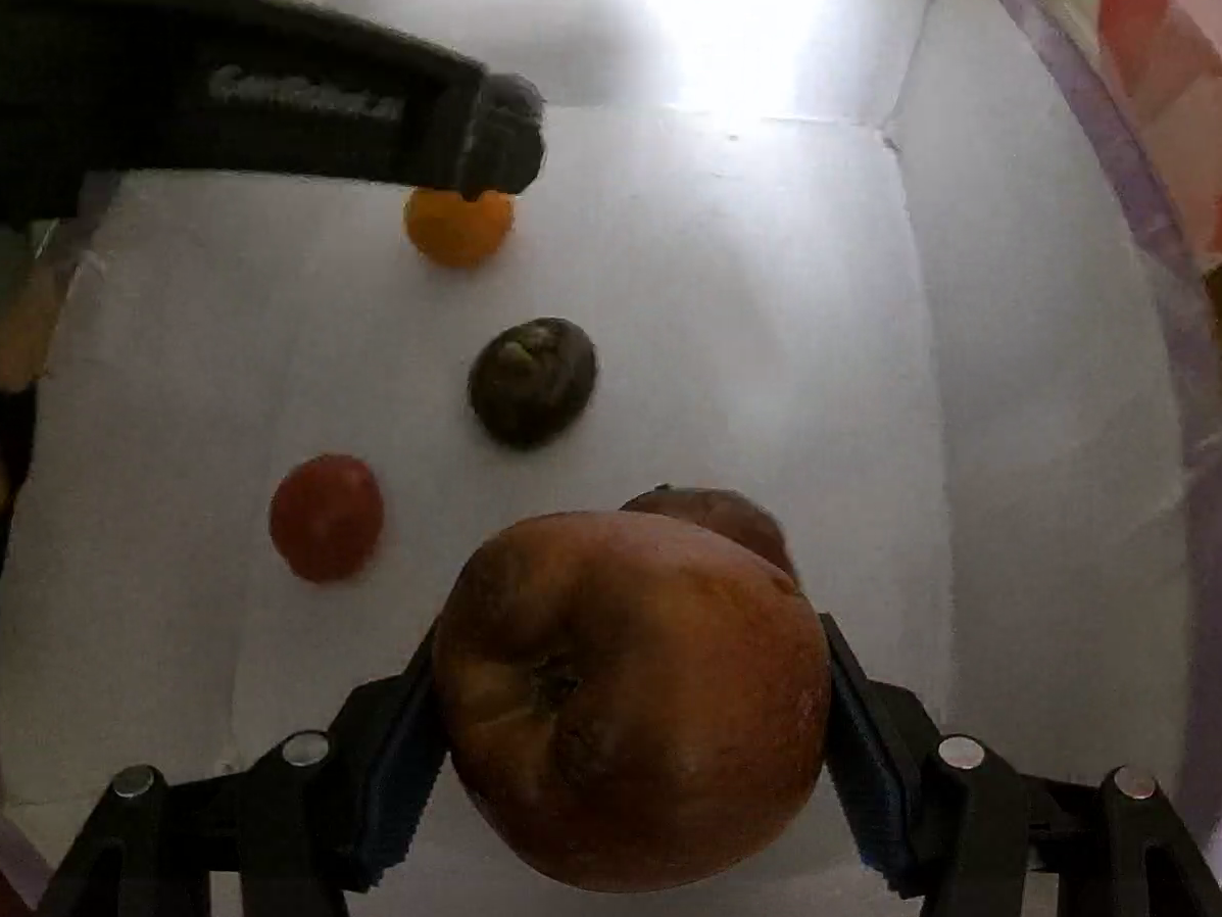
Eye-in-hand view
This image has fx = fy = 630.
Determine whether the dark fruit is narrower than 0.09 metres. Yes.
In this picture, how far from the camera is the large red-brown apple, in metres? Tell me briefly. The large red-brown apple sits about 0.073 metres away.
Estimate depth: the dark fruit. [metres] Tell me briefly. It's about 0.180 metres away.
